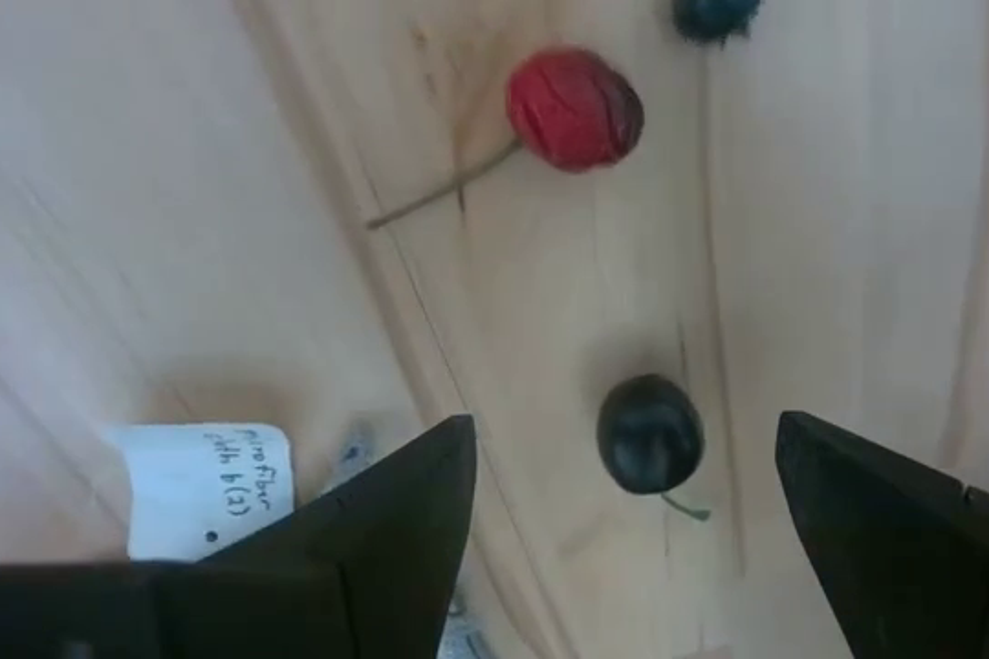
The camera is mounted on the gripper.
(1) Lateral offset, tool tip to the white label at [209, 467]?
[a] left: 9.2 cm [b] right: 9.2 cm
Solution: a
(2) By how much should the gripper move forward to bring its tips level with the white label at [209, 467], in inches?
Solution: 0.7 in
